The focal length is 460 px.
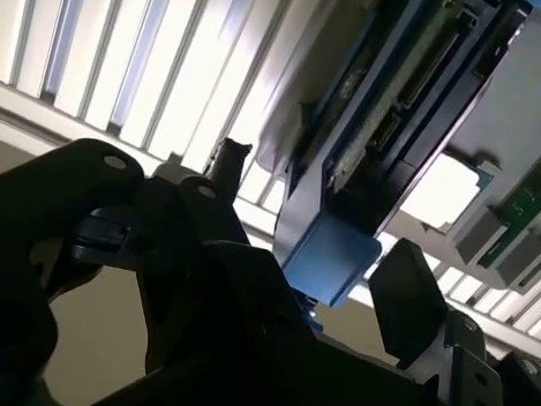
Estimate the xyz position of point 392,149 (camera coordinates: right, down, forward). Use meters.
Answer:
(0.033, -0.014, 0.121)

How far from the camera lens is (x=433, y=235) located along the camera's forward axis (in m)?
0.302

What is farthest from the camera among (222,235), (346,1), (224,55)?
(224,55)

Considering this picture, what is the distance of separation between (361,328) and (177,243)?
0.881 feet

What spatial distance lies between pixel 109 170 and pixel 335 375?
0.064m

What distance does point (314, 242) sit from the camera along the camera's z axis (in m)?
0.132

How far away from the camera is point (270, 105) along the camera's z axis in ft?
0.918

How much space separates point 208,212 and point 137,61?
0.203 metres

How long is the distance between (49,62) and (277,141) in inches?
5.71

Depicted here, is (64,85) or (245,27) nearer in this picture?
(245,27)

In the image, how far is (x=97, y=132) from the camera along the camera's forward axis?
30.4 cm

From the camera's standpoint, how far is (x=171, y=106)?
0.953ft

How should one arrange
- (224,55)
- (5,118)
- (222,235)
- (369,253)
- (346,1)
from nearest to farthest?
(222,235), (369,253), (346,1), (224,55), (5,118)

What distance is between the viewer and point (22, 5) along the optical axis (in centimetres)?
27.1

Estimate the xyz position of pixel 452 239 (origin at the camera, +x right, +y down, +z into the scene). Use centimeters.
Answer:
(12.3, 2.4, 30.0)

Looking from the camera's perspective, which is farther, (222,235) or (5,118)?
(5,118)

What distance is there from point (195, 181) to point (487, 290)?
0.952 ft

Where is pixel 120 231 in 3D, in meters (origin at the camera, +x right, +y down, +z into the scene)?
(-0.032, 0.006, 0.100)

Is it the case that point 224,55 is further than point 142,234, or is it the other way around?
point 224,55

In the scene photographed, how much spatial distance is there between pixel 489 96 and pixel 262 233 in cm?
17.1

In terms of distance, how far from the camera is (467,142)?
0.270 meters

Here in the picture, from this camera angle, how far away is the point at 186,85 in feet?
0.930

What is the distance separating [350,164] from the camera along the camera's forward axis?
131 mm
